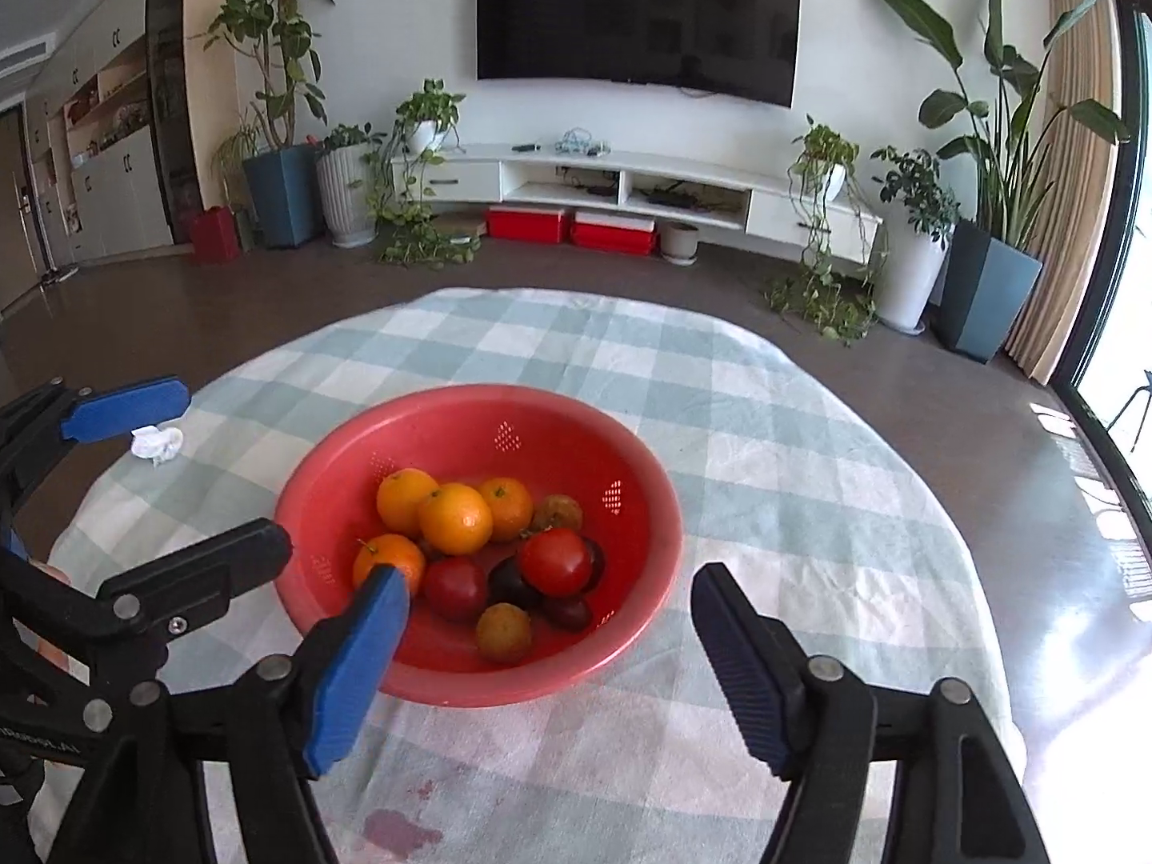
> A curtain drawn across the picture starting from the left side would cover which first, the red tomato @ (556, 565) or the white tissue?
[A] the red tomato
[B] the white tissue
B
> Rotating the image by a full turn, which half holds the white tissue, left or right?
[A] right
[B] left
B
